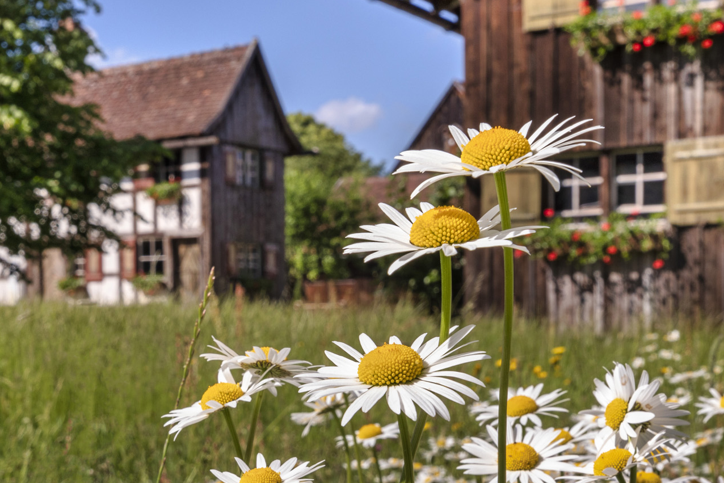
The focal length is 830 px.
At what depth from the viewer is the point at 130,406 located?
12.9 ft

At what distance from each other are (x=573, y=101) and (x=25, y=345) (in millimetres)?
7230

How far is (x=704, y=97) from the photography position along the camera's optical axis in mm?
9425

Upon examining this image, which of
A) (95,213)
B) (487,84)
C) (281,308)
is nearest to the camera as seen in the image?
(281,308)

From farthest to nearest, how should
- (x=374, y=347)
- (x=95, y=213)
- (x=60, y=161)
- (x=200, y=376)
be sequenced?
(x=95, y=213) > (x=60, y=161) > (x=200, y=376) > (x=374, y=347)

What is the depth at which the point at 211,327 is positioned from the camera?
16.6 ft

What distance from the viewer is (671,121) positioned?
9.53m

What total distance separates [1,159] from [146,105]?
338 inches

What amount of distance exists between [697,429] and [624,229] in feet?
19.5

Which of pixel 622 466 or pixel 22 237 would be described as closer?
pixel 622 466

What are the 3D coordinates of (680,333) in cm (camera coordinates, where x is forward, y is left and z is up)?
(737, -282, -81)

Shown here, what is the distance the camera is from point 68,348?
4.88 meters

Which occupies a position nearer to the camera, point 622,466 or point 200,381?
point 622,466

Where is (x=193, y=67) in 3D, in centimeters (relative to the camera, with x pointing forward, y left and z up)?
(2316, 471, 485)

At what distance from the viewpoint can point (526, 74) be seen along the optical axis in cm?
1019

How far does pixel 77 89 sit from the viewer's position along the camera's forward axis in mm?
24920

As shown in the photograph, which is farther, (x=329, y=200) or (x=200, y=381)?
(x=329, y=200)

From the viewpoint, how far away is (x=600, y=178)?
993 cm

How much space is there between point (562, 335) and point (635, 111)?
12.3ft

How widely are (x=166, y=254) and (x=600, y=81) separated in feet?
46.4

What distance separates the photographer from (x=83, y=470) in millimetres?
3072

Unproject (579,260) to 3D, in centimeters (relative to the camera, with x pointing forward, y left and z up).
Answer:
(971, -254, -23)

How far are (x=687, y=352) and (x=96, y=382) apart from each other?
12.7ft
